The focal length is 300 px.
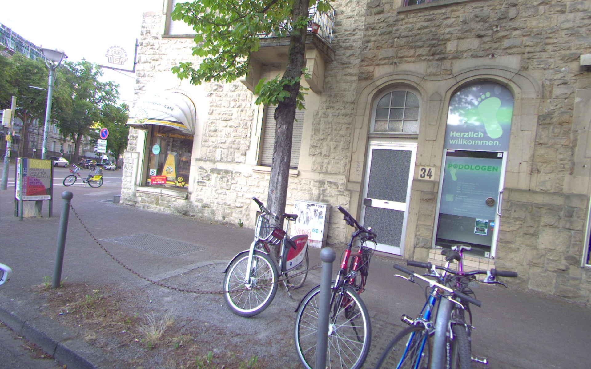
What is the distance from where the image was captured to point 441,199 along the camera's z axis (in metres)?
6.28

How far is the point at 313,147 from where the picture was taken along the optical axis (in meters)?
7.40

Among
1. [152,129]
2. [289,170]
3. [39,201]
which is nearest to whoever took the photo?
[289,170]

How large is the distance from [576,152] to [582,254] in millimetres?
1639

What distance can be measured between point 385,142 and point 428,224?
1.97 meters

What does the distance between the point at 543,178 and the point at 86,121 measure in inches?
2193

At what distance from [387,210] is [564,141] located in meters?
3.26

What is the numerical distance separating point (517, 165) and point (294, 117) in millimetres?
4325

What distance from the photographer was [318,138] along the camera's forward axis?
24.1 feet

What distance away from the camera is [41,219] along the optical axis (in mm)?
6682

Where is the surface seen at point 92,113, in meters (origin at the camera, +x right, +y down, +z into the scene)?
(-30.45, -11.32, 45.28)

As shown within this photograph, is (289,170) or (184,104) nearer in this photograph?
(289,170)

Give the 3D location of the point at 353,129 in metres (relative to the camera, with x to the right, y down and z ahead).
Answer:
(1.30, -1.39, 7.00)

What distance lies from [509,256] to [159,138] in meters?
11.0

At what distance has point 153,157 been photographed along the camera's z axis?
9762 millimetres

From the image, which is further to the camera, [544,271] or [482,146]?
[482,146]

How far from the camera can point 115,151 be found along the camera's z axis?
6675 cm

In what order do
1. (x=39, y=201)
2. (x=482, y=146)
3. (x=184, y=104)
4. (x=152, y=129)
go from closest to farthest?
(x=482, y=146), (x=39, y=201), (x=184, y=104), (x=152, y=129)

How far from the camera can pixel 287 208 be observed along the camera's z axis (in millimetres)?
4119

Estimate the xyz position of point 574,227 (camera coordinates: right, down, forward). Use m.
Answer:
(4.60, 0.55, 5.03)

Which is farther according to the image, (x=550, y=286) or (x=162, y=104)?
(x=162, y=104)

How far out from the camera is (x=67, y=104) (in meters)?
42.3

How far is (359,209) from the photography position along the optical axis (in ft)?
22.7
